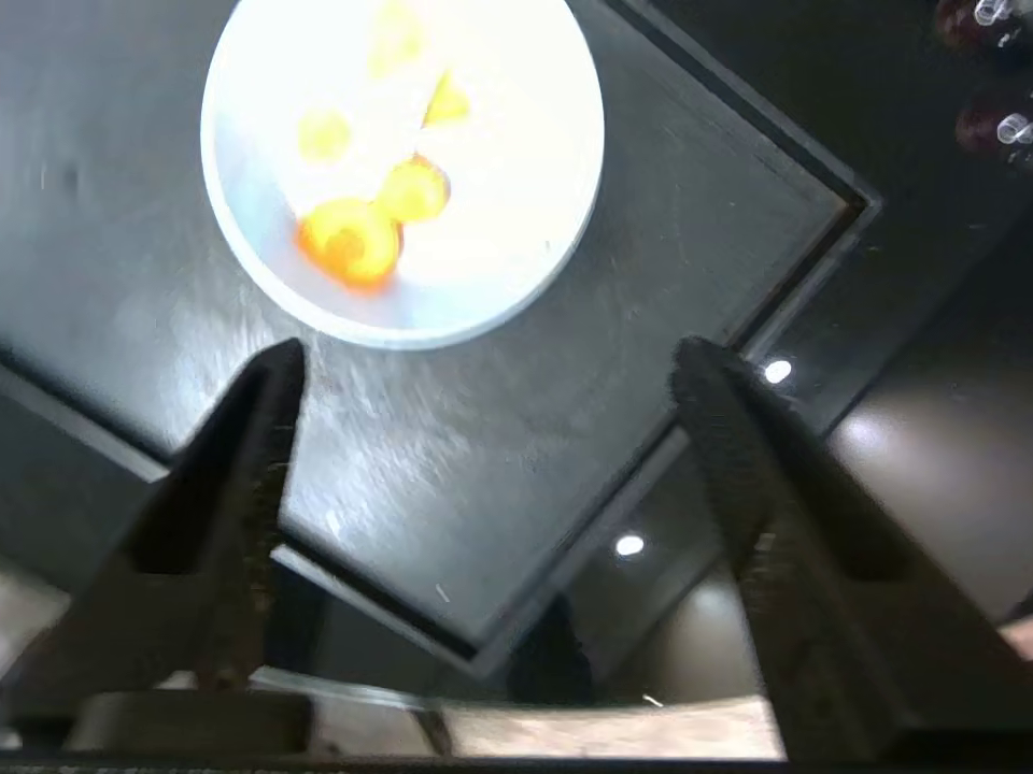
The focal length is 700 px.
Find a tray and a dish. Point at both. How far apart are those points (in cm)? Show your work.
Tray: pixel (17, 215), depth ~ 26.1 cm
Dish: pixel (500, 248), depth ~ 24.0 cm
Difference across the image ~ 18.2 cm
Depth difference = 26.1 - 24.0 = 2.1 cm
Straight-line distance = sqrt(difference across the image**2 + depth difference**2) = sqrt(18.2**2 + 2.1**2) = 18.3 cm
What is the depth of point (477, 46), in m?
0.230
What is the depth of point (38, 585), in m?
0.300
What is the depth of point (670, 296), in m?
0.267
